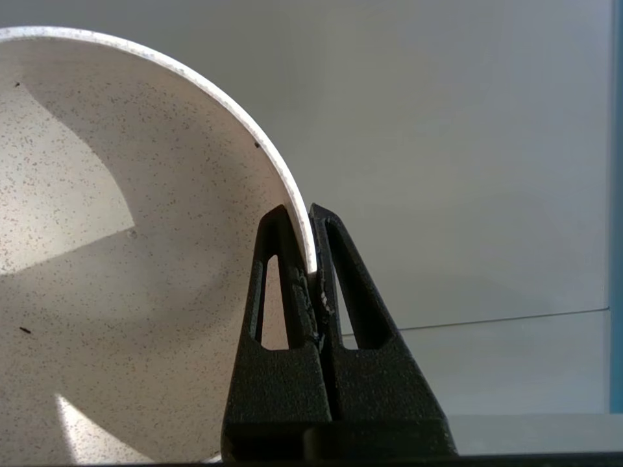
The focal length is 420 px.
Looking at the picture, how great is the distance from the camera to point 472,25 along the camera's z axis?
0.185m

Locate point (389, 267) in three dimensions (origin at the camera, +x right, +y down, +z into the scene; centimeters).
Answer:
(4.9, 2.2, 28.1)

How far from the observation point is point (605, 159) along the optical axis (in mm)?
216

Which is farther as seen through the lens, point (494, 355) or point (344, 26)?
point (494, 355)

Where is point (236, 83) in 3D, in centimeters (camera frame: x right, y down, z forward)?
(-3.9, -7.6, 21.3)

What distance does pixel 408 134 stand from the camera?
22.0 cm

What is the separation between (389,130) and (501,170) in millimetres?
62

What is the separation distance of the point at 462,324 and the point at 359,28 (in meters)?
0.212

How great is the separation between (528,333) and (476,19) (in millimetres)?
214

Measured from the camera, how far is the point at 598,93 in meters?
0.197

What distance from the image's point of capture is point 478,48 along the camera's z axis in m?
0.191

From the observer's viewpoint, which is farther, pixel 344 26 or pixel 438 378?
pixel 438 378

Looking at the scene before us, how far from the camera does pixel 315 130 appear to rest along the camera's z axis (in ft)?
0.736

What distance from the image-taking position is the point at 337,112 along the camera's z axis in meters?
0.217

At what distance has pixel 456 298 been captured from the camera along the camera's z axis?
291mm

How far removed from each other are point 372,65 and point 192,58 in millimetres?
88

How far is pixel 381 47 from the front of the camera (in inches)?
7.65

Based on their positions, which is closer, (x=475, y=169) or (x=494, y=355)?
(x=475, y=169)

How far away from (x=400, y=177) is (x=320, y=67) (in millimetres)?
74

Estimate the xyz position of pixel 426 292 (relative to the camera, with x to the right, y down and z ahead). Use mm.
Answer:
(76, 40, 291)

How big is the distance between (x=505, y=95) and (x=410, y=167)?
2.16 inches
